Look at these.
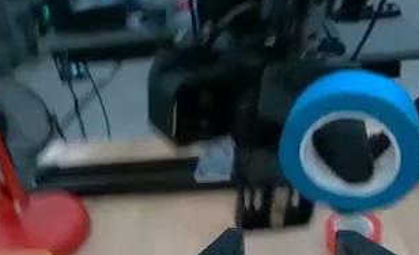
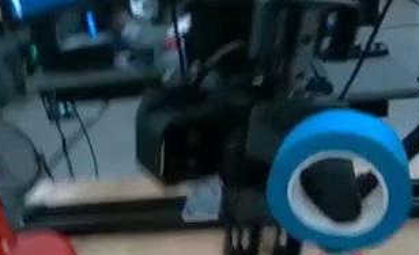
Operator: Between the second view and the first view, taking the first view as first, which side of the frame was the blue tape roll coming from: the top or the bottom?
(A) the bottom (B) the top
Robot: B
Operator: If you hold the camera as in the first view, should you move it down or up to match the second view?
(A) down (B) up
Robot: B
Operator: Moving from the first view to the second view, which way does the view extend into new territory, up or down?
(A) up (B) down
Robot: A
